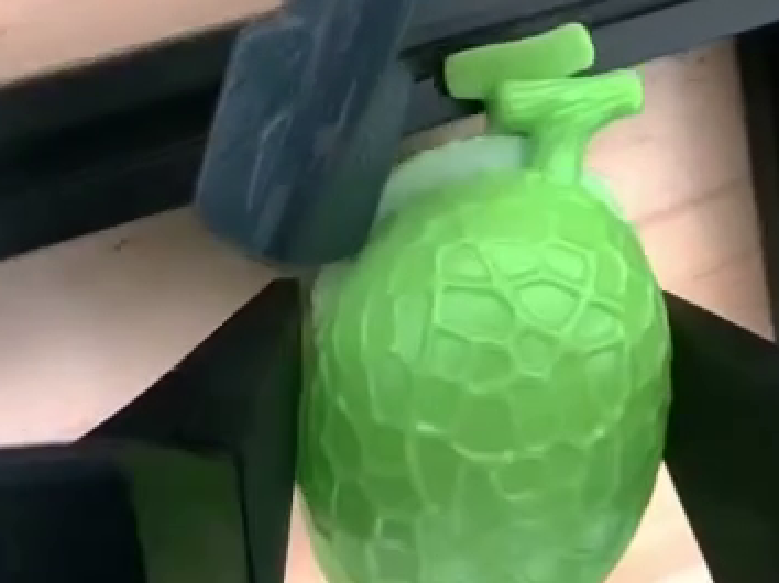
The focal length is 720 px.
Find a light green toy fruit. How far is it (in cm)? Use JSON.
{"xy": [487, 377], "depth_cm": 8.2}
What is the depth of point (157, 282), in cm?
12.0
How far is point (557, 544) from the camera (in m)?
0.084
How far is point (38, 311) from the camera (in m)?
0.117
